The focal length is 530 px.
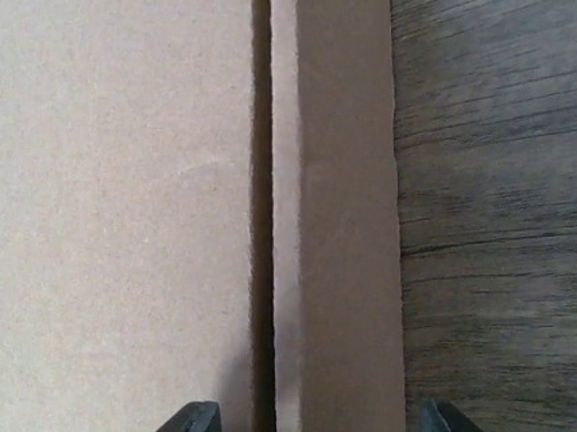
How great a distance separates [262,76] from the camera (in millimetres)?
100

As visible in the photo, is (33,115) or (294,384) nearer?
(294,384)

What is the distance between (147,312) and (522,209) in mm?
93

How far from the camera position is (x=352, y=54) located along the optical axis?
0.121m

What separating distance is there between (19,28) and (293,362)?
4.49 inches

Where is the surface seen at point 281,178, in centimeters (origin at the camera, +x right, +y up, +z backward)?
(-0.1, 0.7, -9.5)

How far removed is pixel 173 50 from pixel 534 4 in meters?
0.092

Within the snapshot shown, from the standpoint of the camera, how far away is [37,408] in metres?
0.124

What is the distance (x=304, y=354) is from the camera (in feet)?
0.301

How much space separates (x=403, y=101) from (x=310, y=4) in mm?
56

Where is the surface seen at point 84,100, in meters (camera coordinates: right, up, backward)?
(-0.047, 0.027, -0.124)

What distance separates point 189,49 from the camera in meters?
0.108

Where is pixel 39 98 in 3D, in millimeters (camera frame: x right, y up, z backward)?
(-61, 29, -134)

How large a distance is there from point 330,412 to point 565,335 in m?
0.064

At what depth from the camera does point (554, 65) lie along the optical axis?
0.130 metres

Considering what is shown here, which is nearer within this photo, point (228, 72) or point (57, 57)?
point (228, 72)

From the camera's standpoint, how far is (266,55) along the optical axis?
0.101 meters

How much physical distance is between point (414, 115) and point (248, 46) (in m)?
0.064

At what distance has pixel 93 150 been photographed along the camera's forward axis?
0.121 m

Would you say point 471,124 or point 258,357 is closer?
point 258,357

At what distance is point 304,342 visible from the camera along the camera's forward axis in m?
0.092
